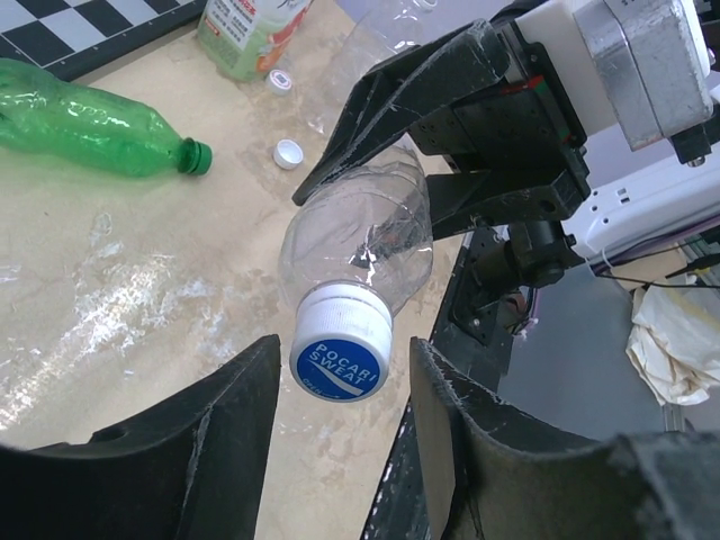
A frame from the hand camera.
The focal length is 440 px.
Input: Using camera axes x right, y up, z backward, what displacement in cm would take the gripper's fingertips to the green bottle?
Output: (-19.5, 13.3, -17.7)
